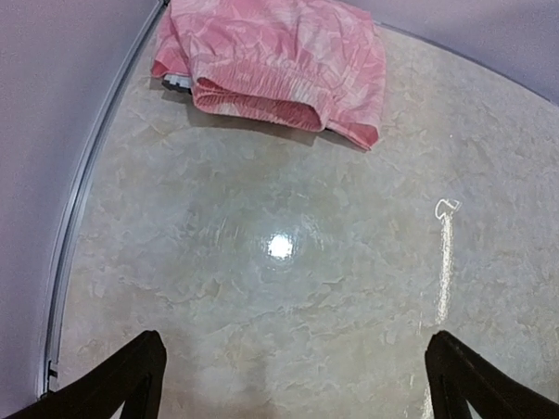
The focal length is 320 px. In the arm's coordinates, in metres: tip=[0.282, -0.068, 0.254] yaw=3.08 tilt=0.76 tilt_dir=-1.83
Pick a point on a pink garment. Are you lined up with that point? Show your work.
Pink garment: pixel (293, 57)
Spot straight below the gripper: (251, 309)
Gap right in the image ≈ 0.030 m
Gap up in the image ≈ 0.275 m
Image right, in the arm's axes = (cos(yaw), sin(yaw)) = (cos(3.08), sin(3.08)) = (-0.998, 0.062)
Image up, in the arm's axes = (-sin(yaw), cos(yaw)) = (-0.062, -0.998)
Move = gap right × image right + gap up × image up = 0.030 × (-0.998, 0.062) + 0.275 × (-0.062, -0.998) = (-0.047, -0.273) m
Goal = tip + move = (0.282, -0.068) + (-0.047, -0.273) = (0.235, -0.341) m
Distance to move = √((-0.047)² + (-0.273)²) = 0.277 m
Lined up (within 0.02 m)? 0.277 ≥ 0.02, so no
